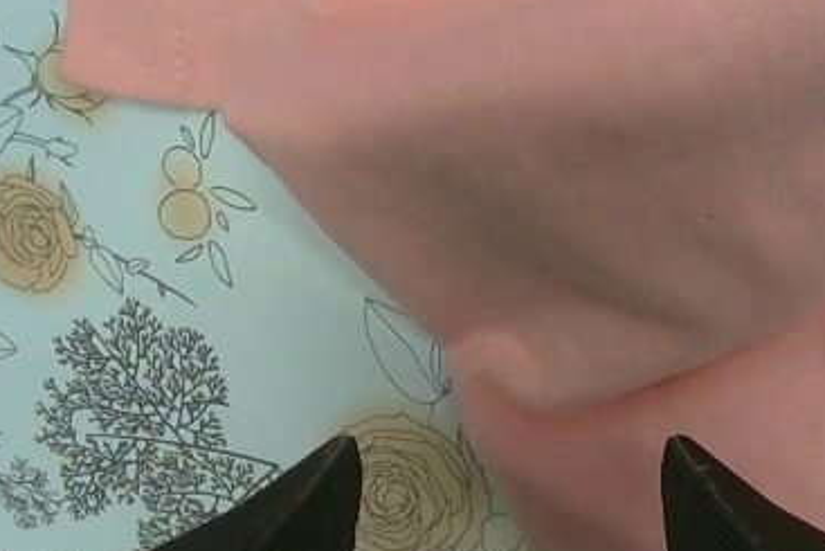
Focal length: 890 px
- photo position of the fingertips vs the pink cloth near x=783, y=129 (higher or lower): lower
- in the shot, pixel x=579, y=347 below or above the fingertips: above
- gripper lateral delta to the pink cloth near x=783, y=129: 4 cm to the right
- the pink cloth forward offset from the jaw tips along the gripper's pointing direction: 2 cm
